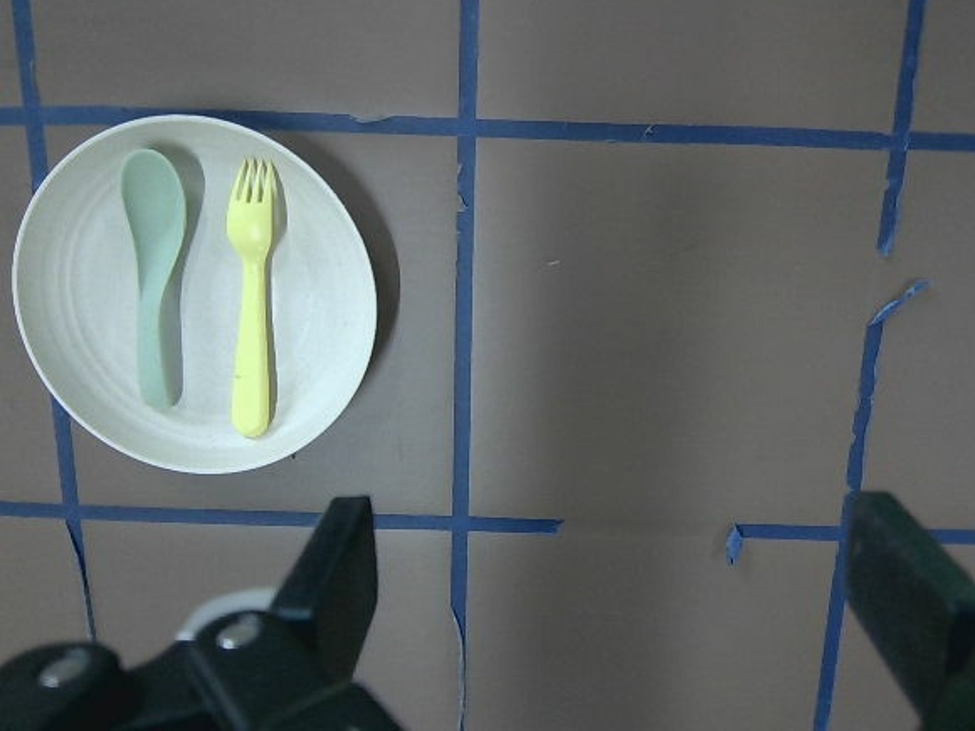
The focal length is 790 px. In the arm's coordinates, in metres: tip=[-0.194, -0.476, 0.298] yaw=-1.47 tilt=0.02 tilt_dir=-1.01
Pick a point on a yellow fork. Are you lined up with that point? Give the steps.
Yellow fork: pixel (254, 320)
Spot straight below the gripper: (573, 291)
Gap right in the picture ≈ -0.179 m
Gap up in the picture ≈ -0.009 m
Picture right, in the arm's axes = (cos(yaw), sin(yaw)) = (cos(-1.47), sin(-1.47)) = (0.101, -0.995)
Picture up, in the arm's axes = (-sin(yaw), cos(yaw)) = (0.995, 0.101)
Move = gap right · picture right + gap up · picture up = -0.179 · (0.101, -0.995) + (-0.009) · (0.995, 0.101) = (-0.027, 0.177) m
Goal = tip + move = (-0.194, -0.476) + (-0.027, 0.177) = (-0.221, -0.299) m
Distance to move = √((-0.027)² + 0.177²) = 0.179 m
Lined up (within 0.02 m)? 0.179 ≥ 0.02, so no
